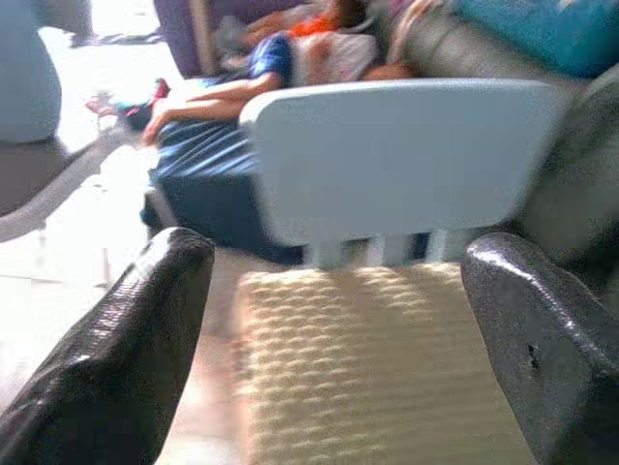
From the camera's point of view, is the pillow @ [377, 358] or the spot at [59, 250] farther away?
The spot at [59, 250].
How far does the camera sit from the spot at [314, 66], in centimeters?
119.1 cm.
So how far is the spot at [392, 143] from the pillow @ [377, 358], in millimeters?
244 mm.
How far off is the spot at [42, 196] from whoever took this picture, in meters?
0.628 m.
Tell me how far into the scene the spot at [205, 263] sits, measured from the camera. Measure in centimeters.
9.4 cm.
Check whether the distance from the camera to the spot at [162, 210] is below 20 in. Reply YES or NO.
NO.
